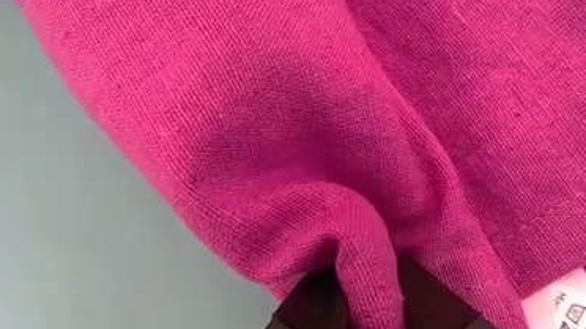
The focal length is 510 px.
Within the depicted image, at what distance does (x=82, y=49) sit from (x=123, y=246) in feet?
0.222

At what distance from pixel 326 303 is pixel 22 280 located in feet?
0.429

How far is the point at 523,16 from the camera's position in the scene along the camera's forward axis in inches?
5.28

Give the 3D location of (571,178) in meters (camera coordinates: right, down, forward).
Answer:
(0.069, 0.004, 0.125)

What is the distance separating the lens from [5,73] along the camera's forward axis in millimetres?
174

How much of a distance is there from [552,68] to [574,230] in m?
0.042

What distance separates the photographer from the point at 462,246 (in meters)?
0.119

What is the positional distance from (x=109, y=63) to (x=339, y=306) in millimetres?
73

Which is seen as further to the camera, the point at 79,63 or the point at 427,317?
the point at 79,63

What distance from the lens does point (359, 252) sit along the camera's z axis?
0.088m

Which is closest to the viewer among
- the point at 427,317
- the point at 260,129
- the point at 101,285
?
the point at 427,317

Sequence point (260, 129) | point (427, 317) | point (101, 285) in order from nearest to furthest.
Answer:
point (427, 317), point (260, 129), point (101, 285)

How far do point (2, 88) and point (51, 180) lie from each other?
3.6 centimetres

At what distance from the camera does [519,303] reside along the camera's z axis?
122mm

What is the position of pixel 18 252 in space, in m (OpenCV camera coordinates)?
(-0.091, 0.029, 0.169)

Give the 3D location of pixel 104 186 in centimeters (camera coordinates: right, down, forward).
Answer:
(-6.0, 0.7, 16.4)

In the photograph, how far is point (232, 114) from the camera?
10.5 cm

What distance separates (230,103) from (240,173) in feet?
0.048

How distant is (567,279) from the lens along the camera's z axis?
0.130 m

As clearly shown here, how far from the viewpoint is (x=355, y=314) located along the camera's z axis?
0.271 feet

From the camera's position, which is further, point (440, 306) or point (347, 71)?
point (347, 71)

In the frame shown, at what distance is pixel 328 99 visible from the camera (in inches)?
4.24

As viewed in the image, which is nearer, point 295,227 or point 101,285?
point 295,227
